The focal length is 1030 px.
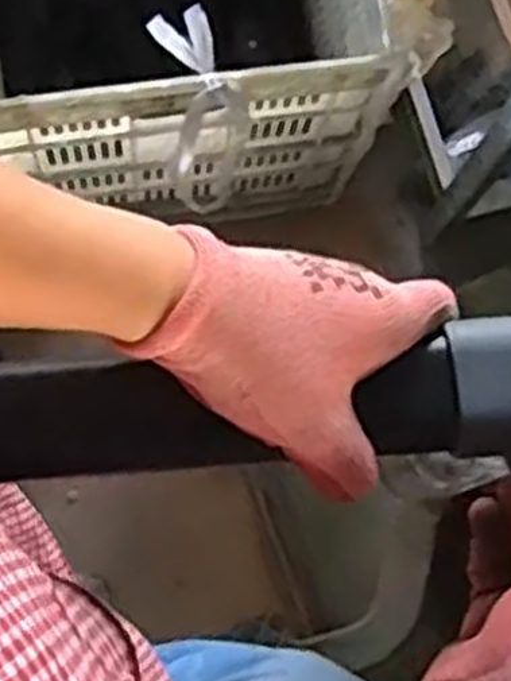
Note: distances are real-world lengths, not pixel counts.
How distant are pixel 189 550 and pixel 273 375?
1.070 m

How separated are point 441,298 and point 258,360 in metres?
0.096

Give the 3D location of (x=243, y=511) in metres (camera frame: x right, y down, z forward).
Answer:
(-0.018, 0.224, 1.368)

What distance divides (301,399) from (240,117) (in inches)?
33.36

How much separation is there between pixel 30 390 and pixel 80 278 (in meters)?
0.079

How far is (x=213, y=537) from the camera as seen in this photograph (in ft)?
4.563

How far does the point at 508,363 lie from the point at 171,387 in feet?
0.432

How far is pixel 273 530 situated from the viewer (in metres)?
1.352

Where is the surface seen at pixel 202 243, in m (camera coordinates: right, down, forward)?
(-0.020, -0.036, 0.376)

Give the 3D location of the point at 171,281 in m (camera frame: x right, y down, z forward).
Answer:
(-0.029, -0.021, 0.355)

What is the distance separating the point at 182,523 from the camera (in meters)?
1.392

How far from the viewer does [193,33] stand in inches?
43.03

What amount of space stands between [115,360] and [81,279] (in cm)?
7.0

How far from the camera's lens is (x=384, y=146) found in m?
1.485

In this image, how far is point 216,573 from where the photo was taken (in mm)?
1398

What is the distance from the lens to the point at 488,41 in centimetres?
151.4

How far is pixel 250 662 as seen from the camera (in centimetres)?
82.7

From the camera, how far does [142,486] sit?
1.379m
